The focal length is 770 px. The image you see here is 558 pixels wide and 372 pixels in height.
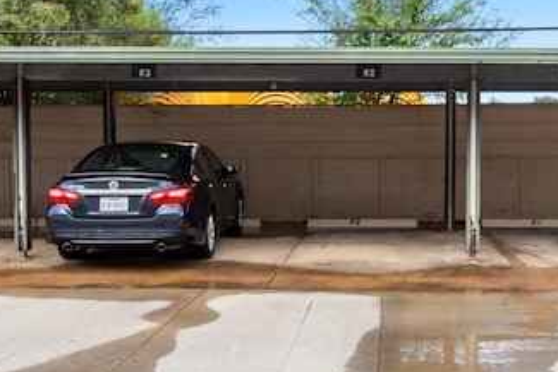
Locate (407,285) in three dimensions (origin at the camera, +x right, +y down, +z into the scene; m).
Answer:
(1.43, 1.11, 8.50)

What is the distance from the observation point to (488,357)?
570cm

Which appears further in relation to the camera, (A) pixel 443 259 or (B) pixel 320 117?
(B) pixel 320 117

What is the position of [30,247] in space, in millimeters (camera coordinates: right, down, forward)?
(-3384, 848, 11144)

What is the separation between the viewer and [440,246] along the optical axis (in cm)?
1137

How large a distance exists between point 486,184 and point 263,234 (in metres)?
4.20

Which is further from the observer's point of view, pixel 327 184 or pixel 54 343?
pixel 327 184

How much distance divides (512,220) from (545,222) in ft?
1.92

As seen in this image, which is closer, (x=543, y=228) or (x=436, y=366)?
(x=436, y=366)

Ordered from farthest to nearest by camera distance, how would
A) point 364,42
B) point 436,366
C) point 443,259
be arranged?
1. point 364,42
2. point 443,259
3. point 436,366

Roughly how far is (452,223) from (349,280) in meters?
5.38

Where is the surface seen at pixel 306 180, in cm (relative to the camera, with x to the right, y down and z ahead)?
(52, -10, 1441)

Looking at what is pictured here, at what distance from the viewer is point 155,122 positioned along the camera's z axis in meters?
14.7

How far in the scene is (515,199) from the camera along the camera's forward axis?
13.9m

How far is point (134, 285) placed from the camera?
28.8 ft

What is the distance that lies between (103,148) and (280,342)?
5.09 m

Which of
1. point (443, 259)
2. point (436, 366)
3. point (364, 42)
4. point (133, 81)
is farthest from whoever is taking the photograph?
point (364, 42)

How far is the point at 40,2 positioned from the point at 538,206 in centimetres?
1052

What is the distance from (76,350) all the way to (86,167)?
162 inches

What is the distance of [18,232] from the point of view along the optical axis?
434 inches

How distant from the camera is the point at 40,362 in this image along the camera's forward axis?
235 inches

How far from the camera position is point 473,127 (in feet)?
32.6

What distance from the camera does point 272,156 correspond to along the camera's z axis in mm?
14469
